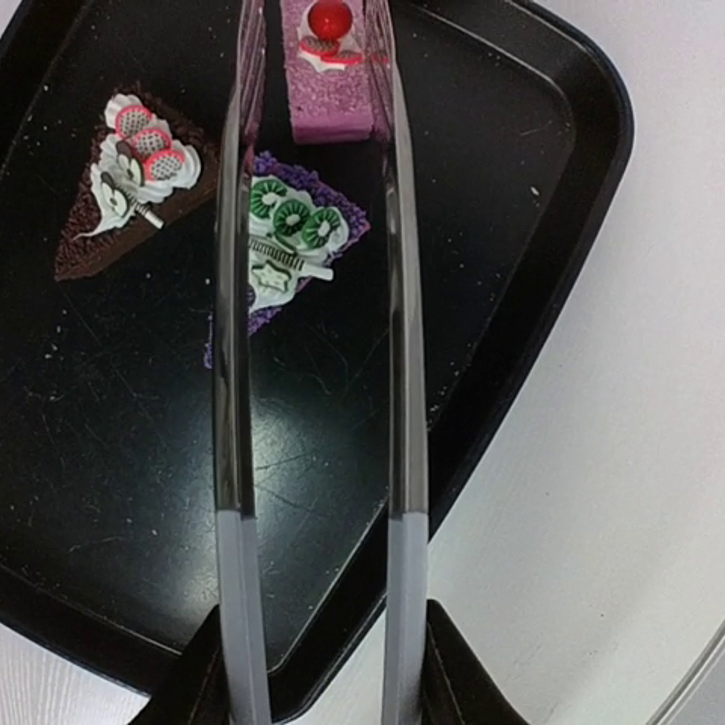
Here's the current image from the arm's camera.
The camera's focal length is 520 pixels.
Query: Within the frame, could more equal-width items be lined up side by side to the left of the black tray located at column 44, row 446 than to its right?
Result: no
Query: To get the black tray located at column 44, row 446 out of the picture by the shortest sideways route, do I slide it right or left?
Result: left
